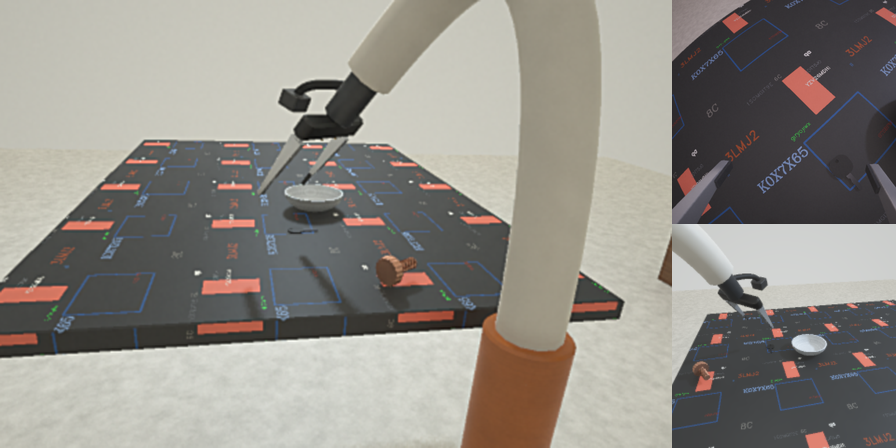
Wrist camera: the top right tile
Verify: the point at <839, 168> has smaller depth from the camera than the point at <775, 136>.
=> Yes.
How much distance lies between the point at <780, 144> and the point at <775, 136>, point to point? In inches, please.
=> Looks like 0.5in.
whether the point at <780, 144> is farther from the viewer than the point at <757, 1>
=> No.
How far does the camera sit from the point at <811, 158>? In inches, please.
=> It's roughly 7.4in from the lens.
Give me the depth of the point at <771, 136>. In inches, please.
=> The depth is 8.1in.
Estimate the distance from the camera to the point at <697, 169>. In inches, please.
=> 8.4in or so.
